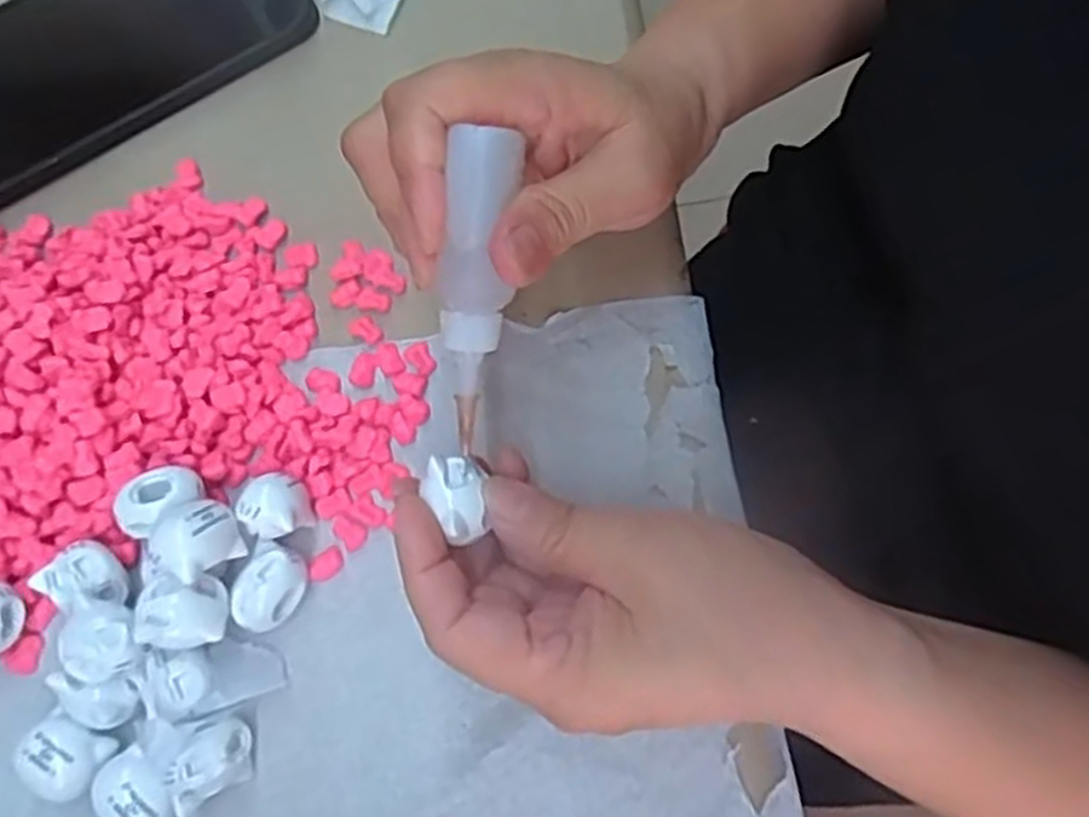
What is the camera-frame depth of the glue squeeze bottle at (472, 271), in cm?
25.5
